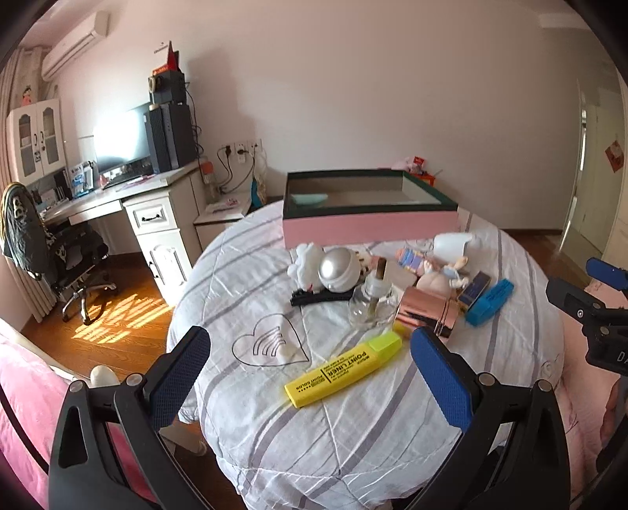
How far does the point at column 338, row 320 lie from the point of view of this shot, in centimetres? Its depth is about 22.9 centimetres.
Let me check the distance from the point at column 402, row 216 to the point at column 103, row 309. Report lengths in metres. Looks like 1.878 metres.
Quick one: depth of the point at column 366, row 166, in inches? 57.7 inches or so.
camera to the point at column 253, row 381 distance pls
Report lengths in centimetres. It's roughly 17.5 centimetres from the lens.
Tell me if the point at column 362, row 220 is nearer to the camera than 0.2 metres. No
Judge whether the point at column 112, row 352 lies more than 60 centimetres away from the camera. Yes
